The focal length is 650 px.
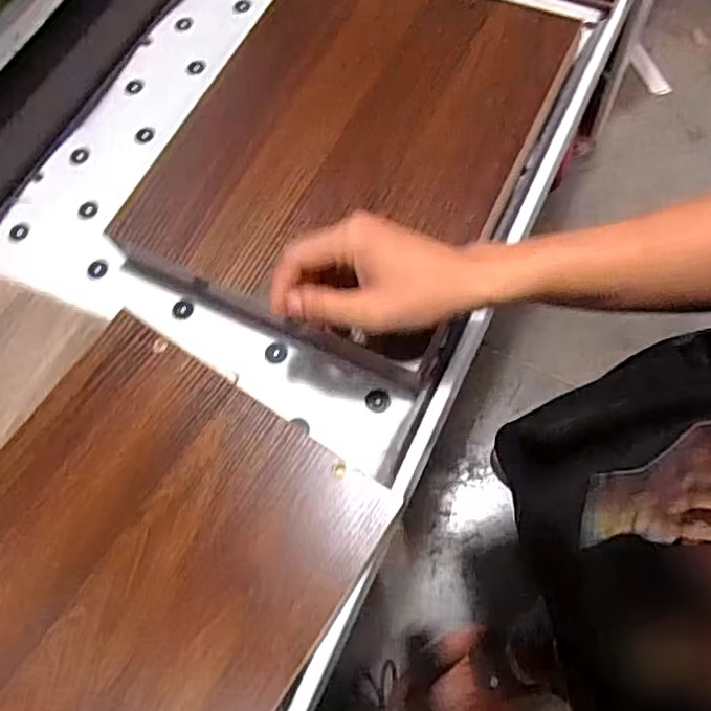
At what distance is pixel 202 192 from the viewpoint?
563mm

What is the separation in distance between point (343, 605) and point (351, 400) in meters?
0.15

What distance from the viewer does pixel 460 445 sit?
1463mm

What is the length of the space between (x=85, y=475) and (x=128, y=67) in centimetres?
44.5

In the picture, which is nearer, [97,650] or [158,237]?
[97,650]

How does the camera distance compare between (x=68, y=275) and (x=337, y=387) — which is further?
(x=68, y=275)

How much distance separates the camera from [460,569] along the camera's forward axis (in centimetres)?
139.6

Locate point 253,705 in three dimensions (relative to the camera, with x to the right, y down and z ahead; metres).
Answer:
(-0.070, 0.240, 0.485)

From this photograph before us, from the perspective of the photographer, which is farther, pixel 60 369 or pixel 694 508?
pixel 60 369

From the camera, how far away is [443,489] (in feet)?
4.75

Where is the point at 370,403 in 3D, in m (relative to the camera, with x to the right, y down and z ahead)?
(0.013, 0.038, 0.549)

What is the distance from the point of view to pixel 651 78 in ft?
5.48

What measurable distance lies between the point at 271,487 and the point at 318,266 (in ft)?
0.63

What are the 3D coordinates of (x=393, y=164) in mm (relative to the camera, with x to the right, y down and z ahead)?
(34, -169, 555)

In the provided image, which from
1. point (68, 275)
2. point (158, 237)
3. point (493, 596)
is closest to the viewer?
point (158, 237)

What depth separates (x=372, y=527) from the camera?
1.688 feet

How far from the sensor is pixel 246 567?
0.51 metres

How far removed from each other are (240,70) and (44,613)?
1.578ft

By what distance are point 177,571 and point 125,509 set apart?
0.209 ft

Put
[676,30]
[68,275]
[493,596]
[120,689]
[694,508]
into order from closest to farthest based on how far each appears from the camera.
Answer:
[694,508]
[120,689]
[68,275]
[493,596]
[676,30]

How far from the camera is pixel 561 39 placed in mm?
563

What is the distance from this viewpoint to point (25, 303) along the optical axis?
61.1 centimetres

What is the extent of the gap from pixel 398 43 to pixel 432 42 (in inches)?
1.30
